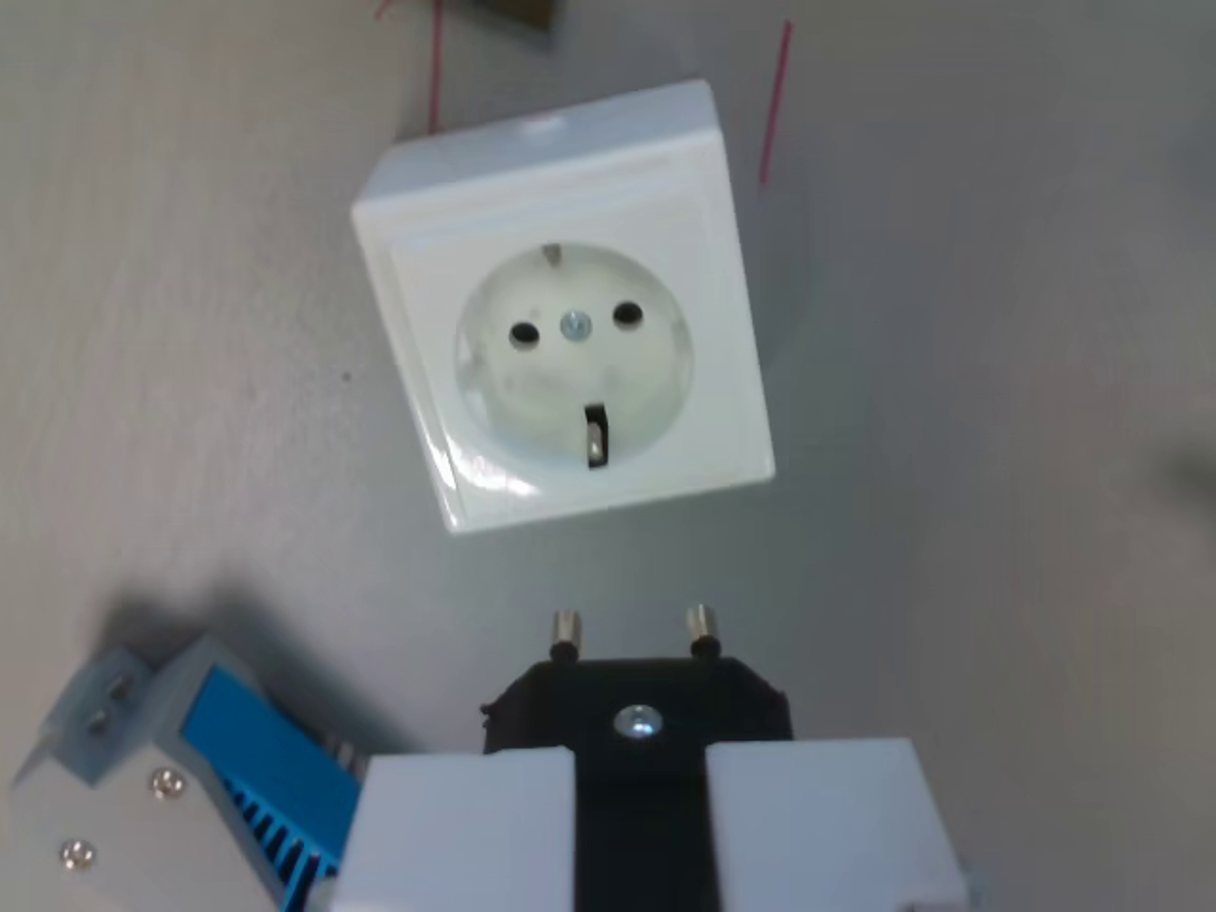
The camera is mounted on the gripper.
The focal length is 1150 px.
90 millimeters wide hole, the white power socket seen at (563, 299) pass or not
Yes.
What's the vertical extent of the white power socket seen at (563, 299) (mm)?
53
